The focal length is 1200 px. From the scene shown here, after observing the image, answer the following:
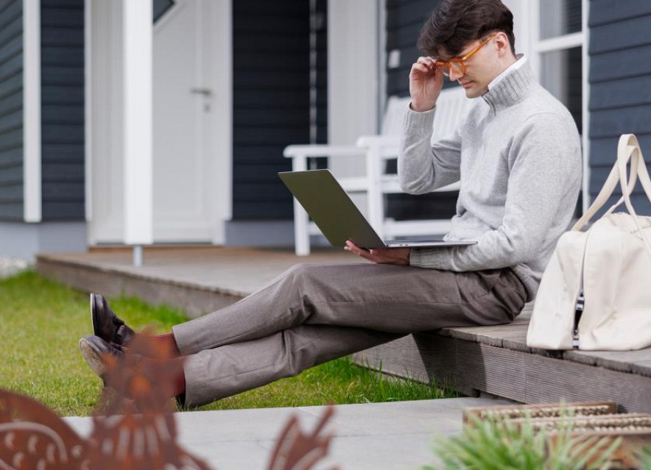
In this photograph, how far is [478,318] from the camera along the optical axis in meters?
3.11

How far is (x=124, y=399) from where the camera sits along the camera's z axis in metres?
1.65

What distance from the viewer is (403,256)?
3.04 meters

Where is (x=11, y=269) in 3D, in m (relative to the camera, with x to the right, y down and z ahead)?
(-2.17, 0.24, 8.20)

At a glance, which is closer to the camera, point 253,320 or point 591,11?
point 253,320

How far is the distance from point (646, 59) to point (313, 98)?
3.79 meters

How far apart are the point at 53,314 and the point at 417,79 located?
3.08 metres

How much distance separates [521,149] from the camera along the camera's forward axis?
286cm

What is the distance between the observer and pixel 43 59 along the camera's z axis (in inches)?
314

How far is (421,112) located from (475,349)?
65cm

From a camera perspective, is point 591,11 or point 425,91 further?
point 591,11

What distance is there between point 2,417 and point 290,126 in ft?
21.6

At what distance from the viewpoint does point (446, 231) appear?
6380 mm

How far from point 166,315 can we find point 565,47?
2254 millimetres

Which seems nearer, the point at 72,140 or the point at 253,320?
the point at 253,320

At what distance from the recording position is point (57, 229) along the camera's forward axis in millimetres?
8147

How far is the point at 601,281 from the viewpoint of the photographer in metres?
2.55

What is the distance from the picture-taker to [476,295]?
3.06 m

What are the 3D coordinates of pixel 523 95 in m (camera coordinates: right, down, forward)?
(0.49, -0.35, 2.98)

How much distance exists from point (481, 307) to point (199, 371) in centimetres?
74

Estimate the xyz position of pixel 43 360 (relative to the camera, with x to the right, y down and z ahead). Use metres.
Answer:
(-0.97, 0.43, 4.08)

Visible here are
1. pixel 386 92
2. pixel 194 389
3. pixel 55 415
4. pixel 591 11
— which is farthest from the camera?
pixel 386 92

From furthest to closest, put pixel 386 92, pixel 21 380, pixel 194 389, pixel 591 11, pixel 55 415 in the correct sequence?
pixel 386 92, pixel 591 11, pixel 21 380, pixel 194 389, pixel 55 415
